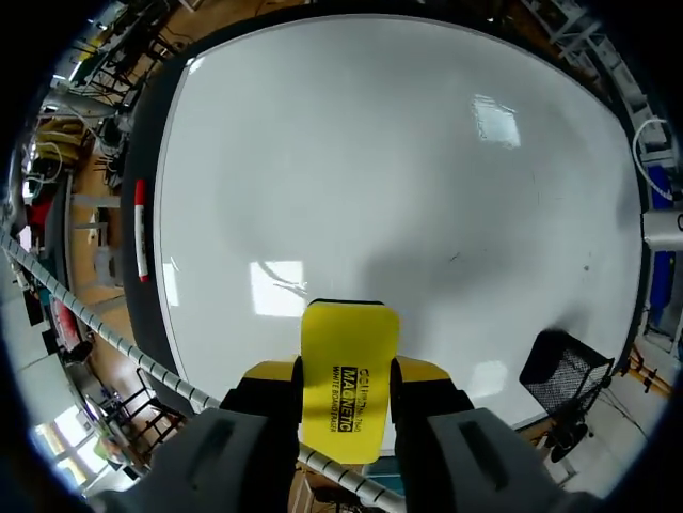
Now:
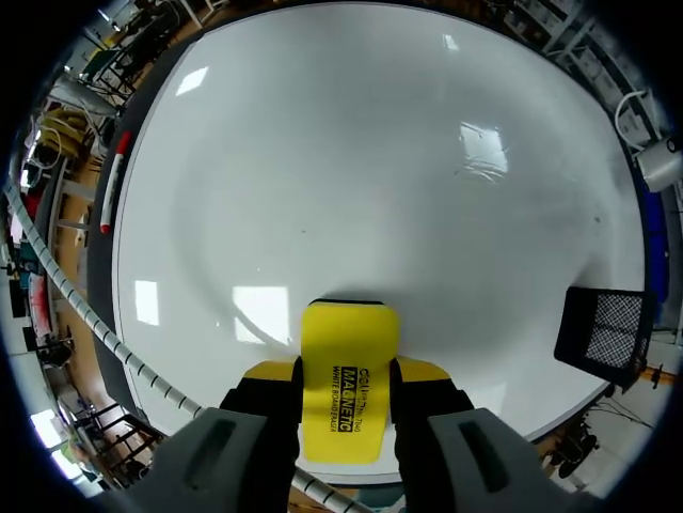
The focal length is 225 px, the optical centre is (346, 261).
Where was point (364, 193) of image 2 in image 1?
[379, 281]
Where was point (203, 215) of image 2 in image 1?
[250, 289]
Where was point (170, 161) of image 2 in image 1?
[201, 231]
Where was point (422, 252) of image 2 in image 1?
[418, 322]
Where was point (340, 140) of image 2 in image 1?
[360, 232]
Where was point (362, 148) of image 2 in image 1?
[378, 240]
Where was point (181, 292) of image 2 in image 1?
[241, 342]
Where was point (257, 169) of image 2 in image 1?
[291, 256]
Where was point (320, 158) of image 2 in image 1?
[343, 250]
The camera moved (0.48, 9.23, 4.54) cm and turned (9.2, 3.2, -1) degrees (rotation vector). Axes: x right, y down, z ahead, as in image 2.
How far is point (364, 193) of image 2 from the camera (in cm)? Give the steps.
Same point in image 1: (379, 281)
Lens distortion: small
Without the rotation = (379, 281) rotated by (-9.2, -3.2, 1) degrees = (366, 318)
Parallax in y = 318 - 193 = 125 px
Pixels from centre = 318 - 261 = 57 px
Depth = (focal length · move down - pixels from centre · move ahead) / parallax = (225 · 9.23 - 57 · 4.54) / 125 = (2076.75 - 258.78) / 125 = 1817.97 / 125 = 14.5 cm
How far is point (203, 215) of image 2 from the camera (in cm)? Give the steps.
Same point in image 1: (250, 289)
Lens distortion: too large to triangulate
Depth ≈ 14.5 cm
